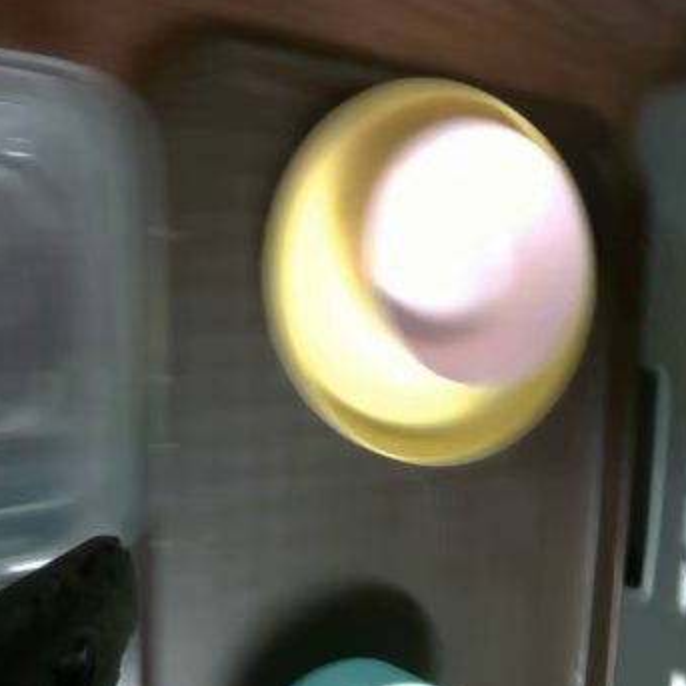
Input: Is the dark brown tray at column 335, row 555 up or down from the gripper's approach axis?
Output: Down
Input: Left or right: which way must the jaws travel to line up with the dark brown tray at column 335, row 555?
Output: Left
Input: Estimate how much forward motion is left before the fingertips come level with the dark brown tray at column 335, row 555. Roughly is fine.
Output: About 7 inches
